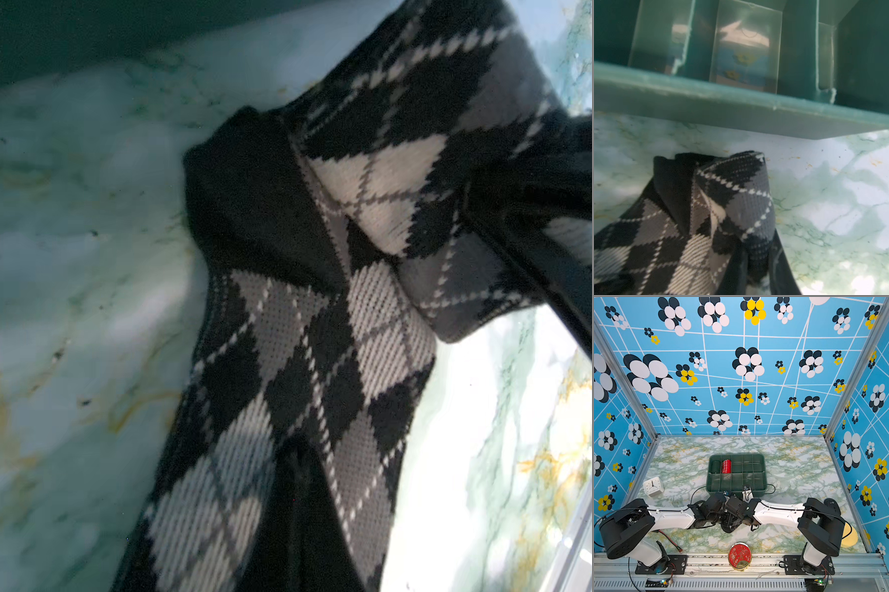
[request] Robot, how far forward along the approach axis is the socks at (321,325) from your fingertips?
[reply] 0.016 m
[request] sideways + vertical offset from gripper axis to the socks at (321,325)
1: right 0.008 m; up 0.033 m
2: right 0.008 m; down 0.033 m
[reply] 1
